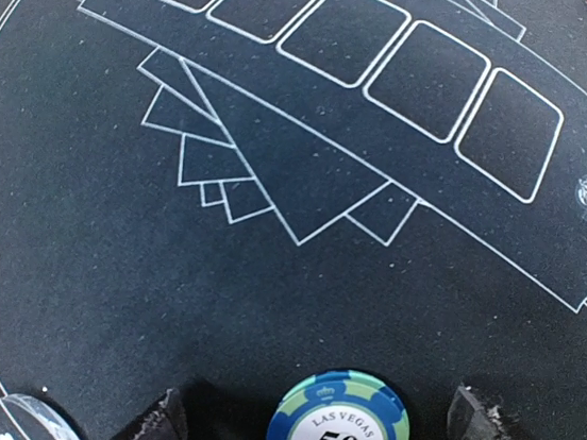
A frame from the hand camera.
What is the depth value of the surface at 51,404? It's about 9.7cm away.
In terms of depth, which comes first from the camera: the surface at 126,378 or the surface at 200,28? It looks like the surface at 126,378 is nearer.
The surface at 355,43 — depth? Close to 11.8cm.
